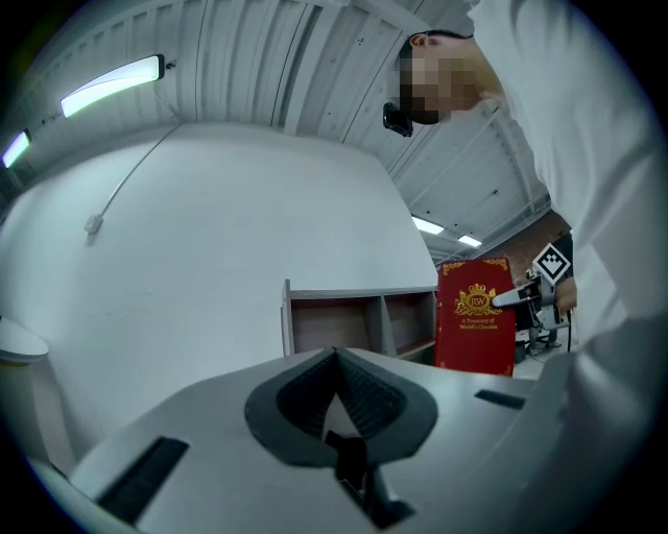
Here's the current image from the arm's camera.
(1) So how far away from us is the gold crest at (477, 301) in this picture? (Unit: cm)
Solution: The gold crest at (477, 301) sits about 27.9 centimeters away.
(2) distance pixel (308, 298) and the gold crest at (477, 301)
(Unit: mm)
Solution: I get 429 millimeters.
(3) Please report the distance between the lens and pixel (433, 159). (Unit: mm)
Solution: It's about 1571 millimeters away.
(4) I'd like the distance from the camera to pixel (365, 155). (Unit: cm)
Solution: Its depth is about 144.3 centimeters.
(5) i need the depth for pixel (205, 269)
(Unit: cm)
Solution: I'd estimate 46.7 centimeters.
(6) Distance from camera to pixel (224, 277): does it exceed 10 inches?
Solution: Yes.
